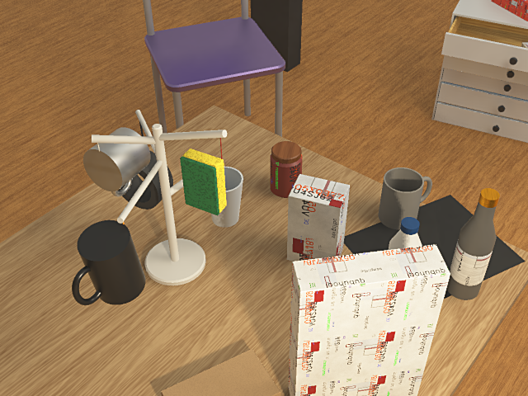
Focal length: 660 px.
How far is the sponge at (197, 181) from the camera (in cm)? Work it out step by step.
Physical size ≈ 7.0 cm
Edge pixels: (183, 183), (224, 180)
Size in the image = √((224 - 183)² + (183 - 180)²) = 41 px
Distance = focal length × physical size / size in the image = 660 × 7.0 / 41 = 112.7 cm
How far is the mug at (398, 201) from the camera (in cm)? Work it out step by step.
Physical size ≈ 12.5 cm
Edge pixels: (387, 226), (413, 170)
Size in the image = √((413 - 387)² + (226 - 170)²) = 62 px
Distance = focal length × physical size / size in the image = 660 × 12.5 / 62 = 133.1 cm
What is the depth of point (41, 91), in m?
3.06
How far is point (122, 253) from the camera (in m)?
0.92
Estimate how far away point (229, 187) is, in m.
1.24
